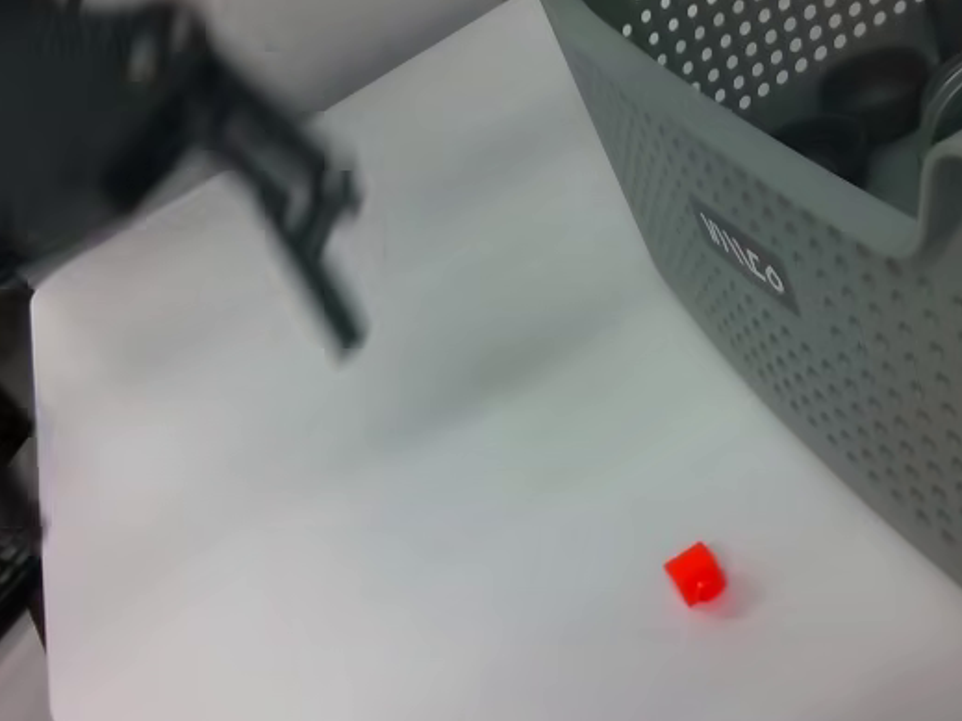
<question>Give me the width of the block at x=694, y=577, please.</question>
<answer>About 1.6cm.</answer>
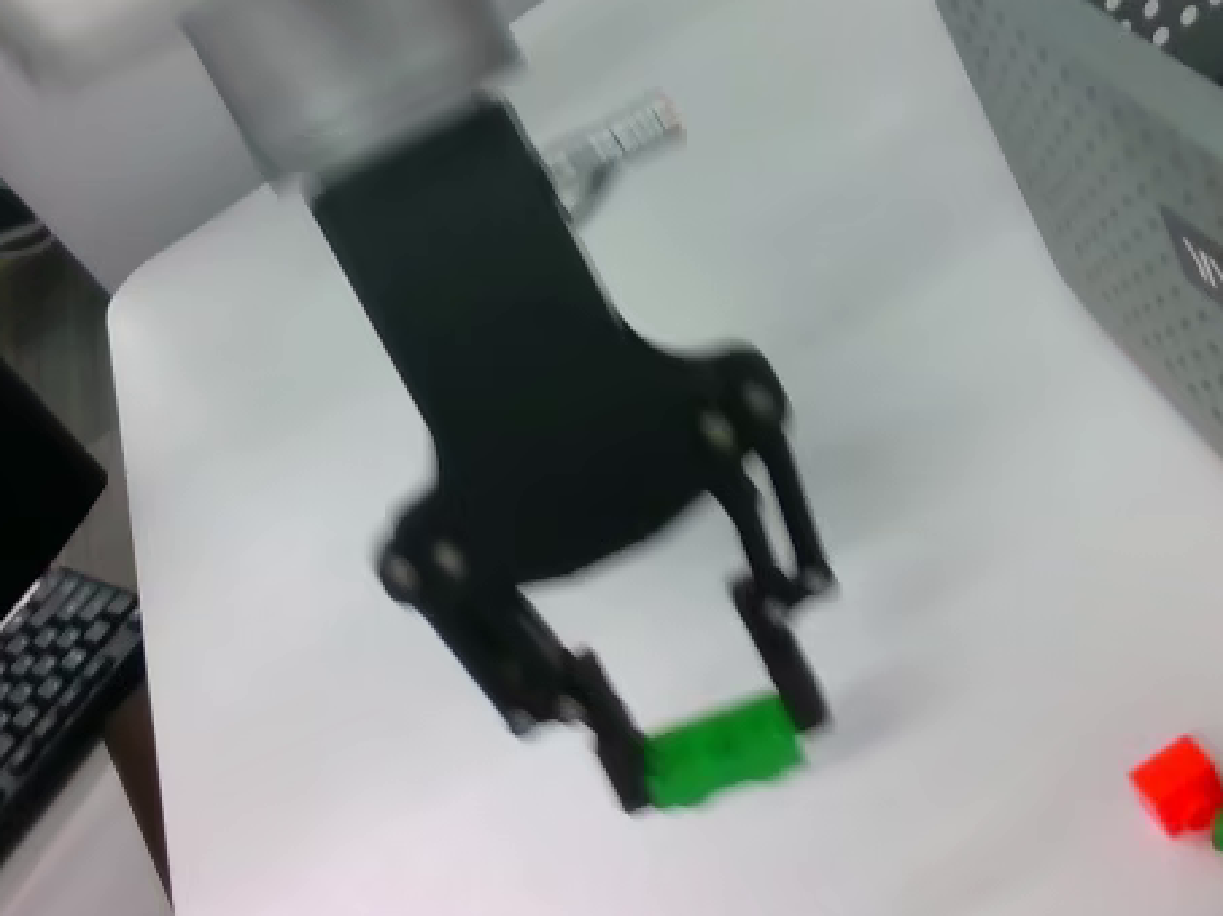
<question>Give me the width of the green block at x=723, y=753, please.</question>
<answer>About 1.7cm.</answer>
